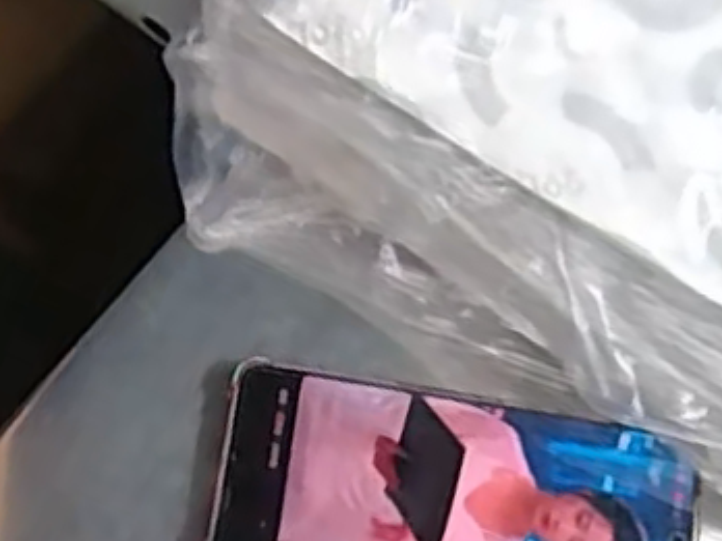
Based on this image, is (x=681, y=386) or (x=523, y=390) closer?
(x=681, y=386)

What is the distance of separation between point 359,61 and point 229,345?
0.374 ft

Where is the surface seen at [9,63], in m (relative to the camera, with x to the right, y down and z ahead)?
(-0.274, -0.163, 0.890)

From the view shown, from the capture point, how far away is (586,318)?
1.260 feet

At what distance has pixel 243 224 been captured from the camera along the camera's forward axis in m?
0.428

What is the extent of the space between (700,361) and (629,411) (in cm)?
2.6

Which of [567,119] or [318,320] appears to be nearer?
[567,119]

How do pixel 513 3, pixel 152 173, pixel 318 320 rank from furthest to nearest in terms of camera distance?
pixel 152 173 → pixel 318 320 → pixel 513 3

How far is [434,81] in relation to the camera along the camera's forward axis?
0.369 metres

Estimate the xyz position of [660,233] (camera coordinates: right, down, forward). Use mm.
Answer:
(90, -11, 368)

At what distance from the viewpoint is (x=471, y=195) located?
386 millimetres

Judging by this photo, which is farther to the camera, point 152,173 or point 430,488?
point 152,173

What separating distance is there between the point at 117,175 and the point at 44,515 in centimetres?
54.7

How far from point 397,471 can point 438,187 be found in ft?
0.319

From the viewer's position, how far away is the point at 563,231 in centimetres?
38.0

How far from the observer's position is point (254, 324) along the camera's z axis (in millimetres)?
422

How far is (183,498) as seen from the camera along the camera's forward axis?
39.8 centimetres

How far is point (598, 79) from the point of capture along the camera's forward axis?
38.7 centimetres

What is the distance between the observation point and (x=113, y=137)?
2.945ft

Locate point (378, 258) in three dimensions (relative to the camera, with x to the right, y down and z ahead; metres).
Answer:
(0.006, -0.004, 0.430)

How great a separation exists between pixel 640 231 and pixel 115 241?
0.612m

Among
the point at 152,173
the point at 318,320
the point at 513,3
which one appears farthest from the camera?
the point at 152,173
